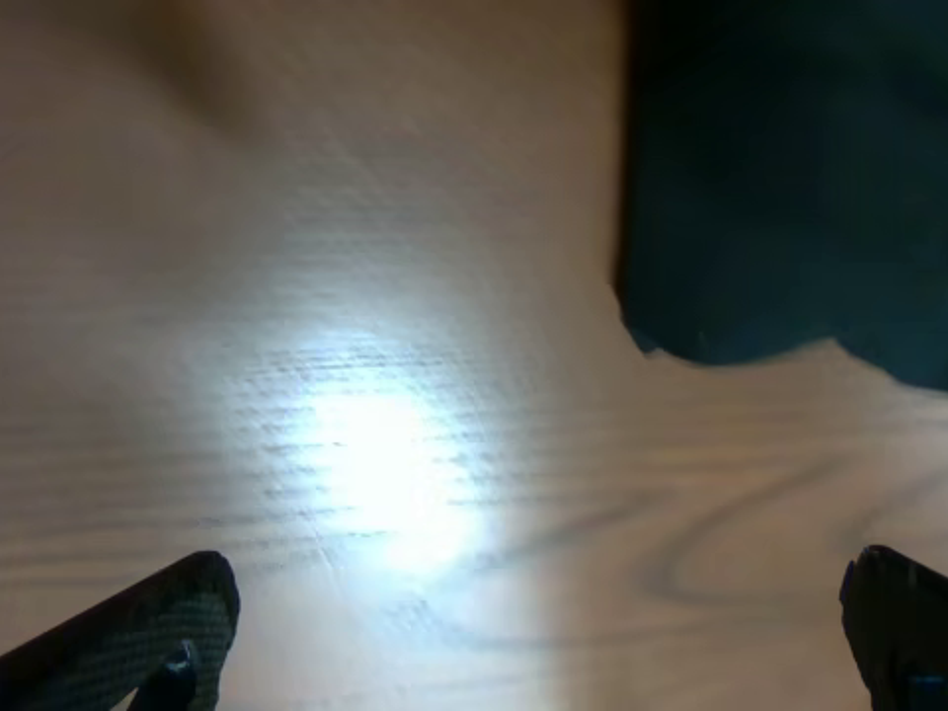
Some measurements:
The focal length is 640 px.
the dark garment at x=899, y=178 from gripper fingertips:
0.180 meters
